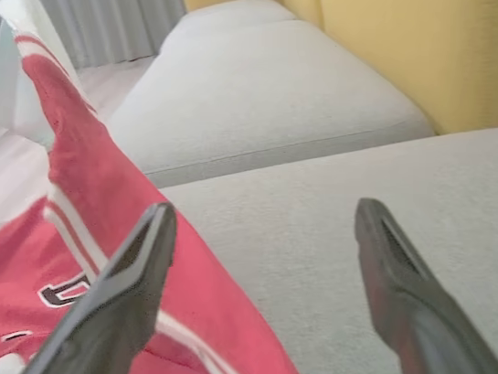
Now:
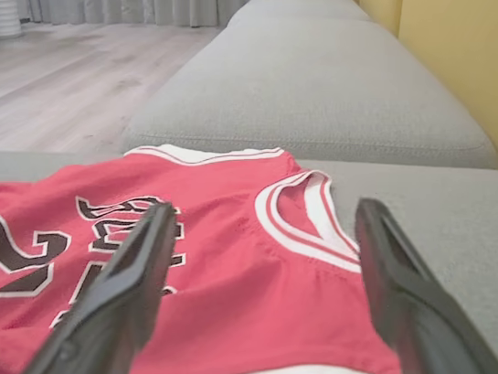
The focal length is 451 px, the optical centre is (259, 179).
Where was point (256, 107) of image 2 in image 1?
[194, 130]
